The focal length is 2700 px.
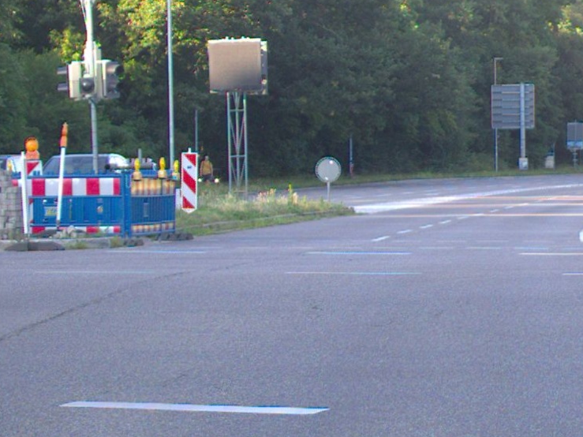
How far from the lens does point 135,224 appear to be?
40099mm

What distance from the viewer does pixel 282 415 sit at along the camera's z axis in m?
14.0

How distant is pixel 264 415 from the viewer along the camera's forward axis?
550 inches

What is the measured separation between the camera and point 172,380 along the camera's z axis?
15848 mm

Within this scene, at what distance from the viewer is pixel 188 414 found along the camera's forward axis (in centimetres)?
1408
